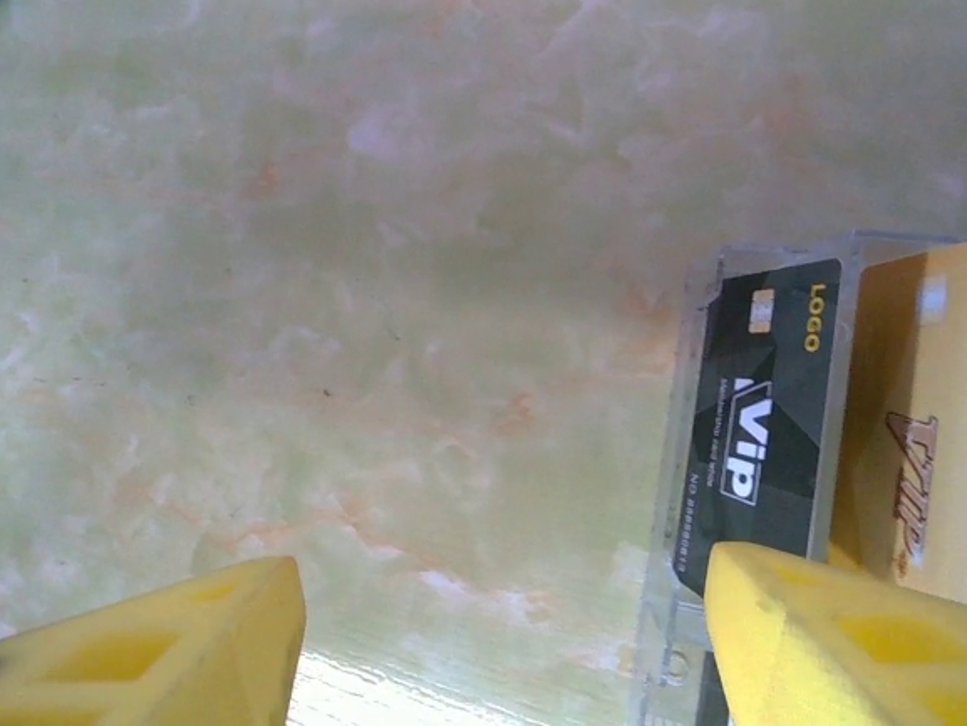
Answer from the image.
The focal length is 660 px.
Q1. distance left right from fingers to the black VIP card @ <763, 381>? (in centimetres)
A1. 6.5 cm right

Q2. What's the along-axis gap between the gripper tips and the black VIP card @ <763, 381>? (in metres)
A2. 0.069 m

